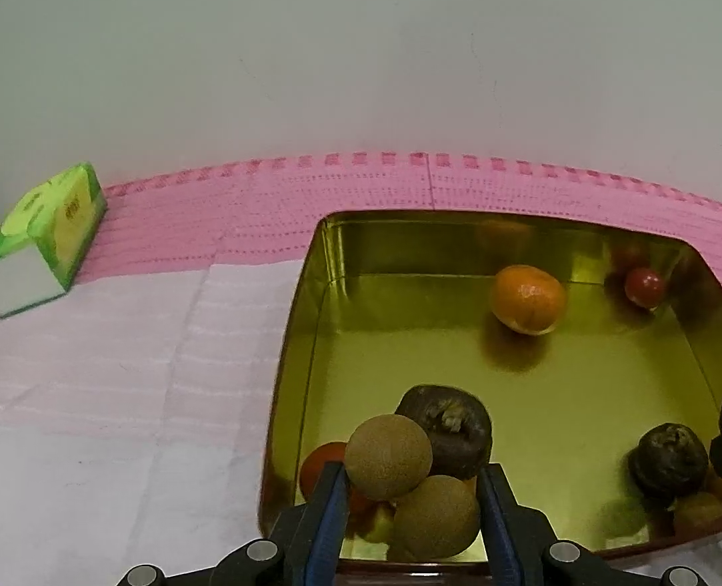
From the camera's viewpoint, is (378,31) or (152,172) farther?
(152,172)

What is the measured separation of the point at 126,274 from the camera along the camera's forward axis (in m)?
0.283

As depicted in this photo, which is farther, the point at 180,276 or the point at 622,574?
the point at 180,276

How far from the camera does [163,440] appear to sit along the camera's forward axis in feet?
0.595

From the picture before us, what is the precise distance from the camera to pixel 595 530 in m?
0.134

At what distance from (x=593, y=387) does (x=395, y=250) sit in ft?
0.443

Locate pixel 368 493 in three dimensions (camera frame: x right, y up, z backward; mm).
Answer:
(1, -55, -105)

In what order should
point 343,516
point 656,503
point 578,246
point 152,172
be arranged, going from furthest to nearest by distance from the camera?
point 152,172 → point 578,246 → point 656,503 → point 343,516

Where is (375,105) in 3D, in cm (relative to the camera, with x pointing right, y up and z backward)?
(0.9, 17.2, -34.8)

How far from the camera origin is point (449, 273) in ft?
0.815

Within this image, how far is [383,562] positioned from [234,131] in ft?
1.256

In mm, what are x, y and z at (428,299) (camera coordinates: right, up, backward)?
(39, -4, -238)

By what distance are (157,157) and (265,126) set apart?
4.91 inches

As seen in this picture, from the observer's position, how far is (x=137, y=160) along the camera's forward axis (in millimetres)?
386

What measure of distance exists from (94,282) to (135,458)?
0.175m

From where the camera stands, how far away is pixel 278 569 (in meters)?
0.068

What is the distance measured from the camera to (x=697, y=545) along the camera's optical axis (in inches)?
4.55

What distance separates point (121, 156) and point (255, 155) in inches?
6.29

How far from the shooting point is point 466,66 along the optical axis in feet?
1.034

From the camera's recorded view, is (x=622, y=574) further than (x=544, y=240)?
No

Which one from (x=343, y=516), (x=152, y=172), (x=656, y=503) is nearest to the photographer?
(x=343, y=516)

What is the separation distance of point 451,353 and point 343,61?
0.272 m

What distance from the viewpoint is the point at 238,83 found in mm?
338
